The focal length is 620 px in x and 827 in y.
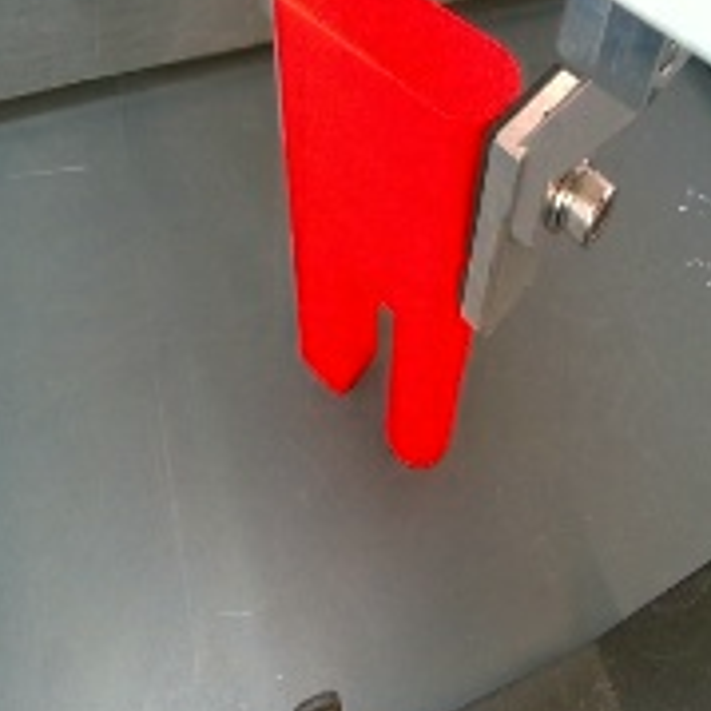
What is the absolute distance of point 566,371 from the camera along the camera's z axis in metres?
0.21

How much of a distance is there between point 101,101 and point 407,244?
17.7cm

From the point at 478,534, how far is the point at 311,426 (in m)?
0.06

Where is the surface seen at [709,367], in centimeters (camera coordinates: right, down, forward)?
(11.9, 0.3, 20.7)

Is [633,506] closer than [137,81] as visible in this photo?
Yes

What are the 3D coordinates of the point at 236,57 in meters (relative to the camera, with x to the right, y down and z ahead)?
(-0.051, -0.096, 0.264)

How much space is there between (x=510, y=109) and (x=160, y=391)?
133 millimetres

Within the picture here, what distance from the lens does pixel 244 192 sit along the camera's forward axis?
0.772 feet

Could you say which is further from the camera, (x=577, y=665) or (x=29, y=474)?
(x=29, y=474)

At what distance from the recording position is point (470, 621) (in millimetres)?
172

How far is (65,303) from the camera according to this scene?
8.37 inches

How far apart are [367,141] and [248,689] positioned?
0.357 ft

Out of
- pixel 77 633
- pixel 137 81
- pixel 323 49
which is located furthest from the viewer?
pixel 137 81

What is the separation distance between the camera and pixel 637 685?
0.15 m

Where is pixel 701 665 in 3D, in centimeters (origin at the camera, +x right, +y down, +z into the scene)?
(8.0, 5.4, 14.5)

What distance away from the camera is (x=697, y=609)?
0.15m

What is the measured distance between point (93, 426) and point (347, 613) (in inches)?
3.53

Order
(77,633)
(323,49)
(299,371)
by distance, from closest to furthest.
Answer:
(323,49) → (77,633) → (299,371)

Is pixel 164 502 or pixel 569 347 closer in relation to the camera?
pixel 164 502

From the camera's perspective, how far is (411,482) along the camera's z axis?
0.617 ft

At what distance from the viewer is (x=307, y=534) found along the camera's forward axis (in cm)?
18.1

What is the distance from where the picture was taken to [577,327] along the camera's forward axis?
0.21m

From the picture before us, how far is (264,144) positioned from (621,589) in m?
0.17
